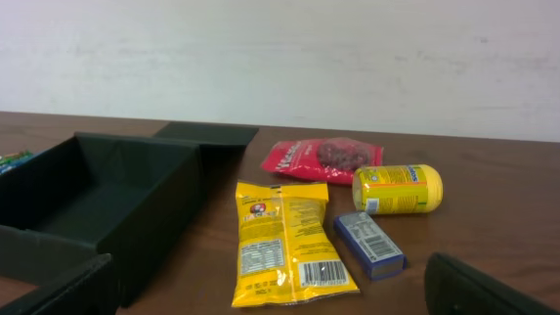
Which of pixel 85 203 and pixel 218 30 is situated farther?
pixel 218 30

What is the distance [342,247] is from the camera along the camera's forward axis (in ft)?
1.114

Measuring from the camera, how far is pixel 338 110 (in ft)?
2.059

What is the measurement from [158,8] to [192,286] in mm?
560

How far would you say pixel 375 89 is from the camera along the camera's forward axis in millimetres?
595

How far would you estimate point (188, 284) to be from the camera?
0.995 feet

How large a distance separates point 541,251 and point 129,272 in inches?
16.03

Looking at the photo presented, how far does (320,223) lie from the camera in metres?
0.317

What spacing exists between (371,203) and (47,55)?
0.823 meters

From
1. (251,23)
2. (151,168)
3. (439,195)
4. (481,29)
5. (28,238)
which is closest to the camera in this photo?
(28,238)

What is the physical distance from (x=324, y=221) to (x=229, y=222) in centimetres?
11.6

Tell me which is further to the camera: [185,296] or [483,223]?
[483,223]

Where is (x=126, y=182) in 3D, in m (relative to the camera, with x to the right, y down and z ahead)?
(-0.210, 0.034, 0.422)

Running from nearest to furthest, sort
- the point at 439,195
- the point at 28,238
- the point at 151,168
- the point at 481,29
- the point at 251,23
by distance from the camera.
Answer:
the point at 28,238 → the point at 439,195 → the point at 151,168 → the point at 481,29 → the point at 251,23

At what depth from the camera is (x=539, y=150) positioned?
20.72 inches

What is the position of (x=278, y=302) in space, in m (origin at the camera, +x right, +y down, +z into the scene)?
(-0.002, 0.127, 0.274)

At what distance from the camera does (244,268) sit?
0.291 metres

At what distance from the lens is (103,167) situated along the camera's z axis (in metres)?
0.415

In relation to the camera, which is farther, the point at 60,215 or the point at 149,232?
the point at 60,215

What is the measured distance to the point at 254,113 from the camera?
673 millimetres

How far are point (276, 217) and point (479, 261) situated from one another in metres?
0.209

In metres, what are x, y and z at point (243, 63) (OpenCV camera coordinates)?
(-0.073, -0.188, 0.634)

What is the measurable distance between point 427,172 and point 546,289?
0.480ft
